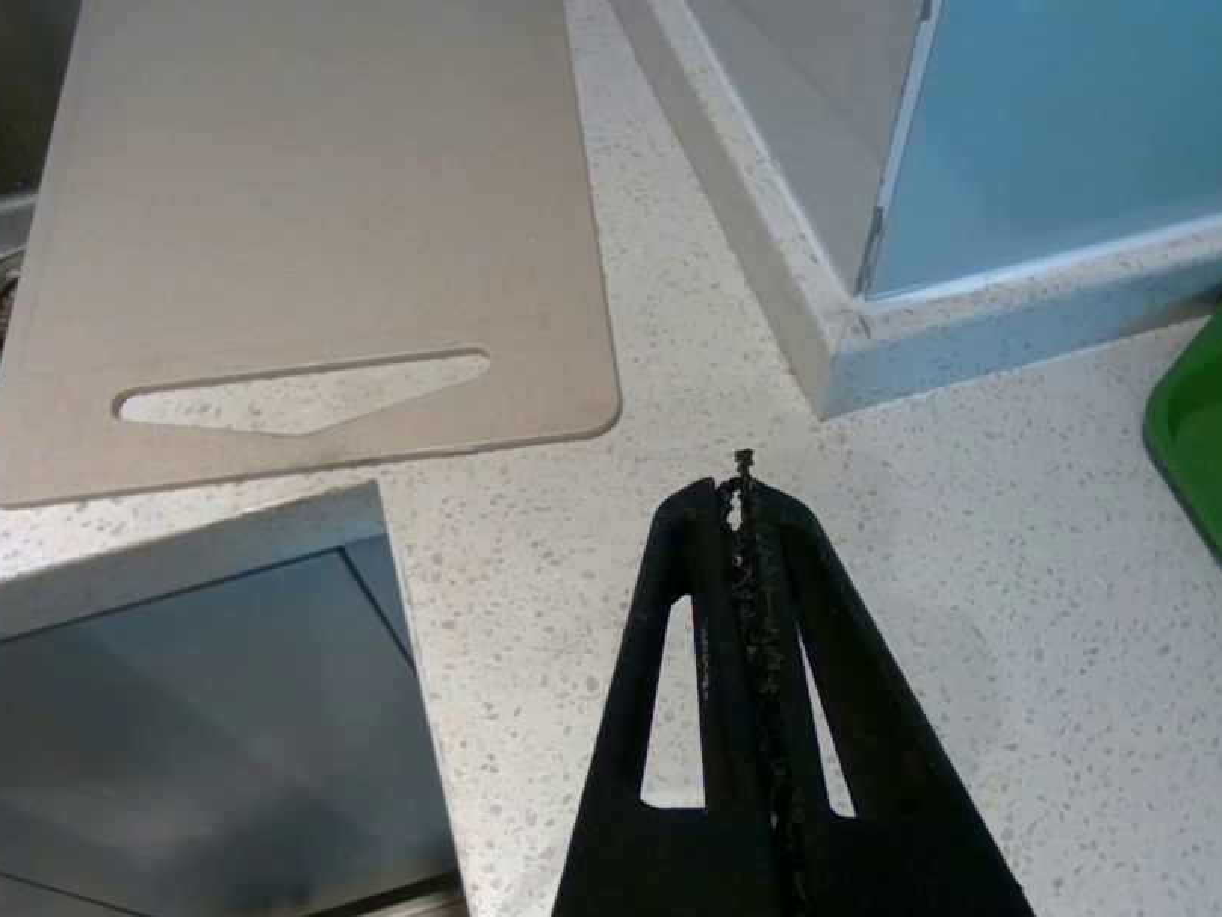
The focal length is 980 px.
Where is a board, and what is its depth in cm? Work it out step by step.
Location: (304, 226)
Endpoints: (26, 257), (589, 188)
Apparent size = √((589 - 26)² + (257 - 188)²) = 567 px
True size ≈ 23.7 cm
Distance from the camera = focal length × true size / apparent size = 980 × 23.7 / 567 = 41.0 cm
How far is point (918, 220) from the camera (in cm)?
31.5
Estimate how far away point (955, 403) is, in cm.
35.9
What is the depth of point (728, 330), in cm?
37.5
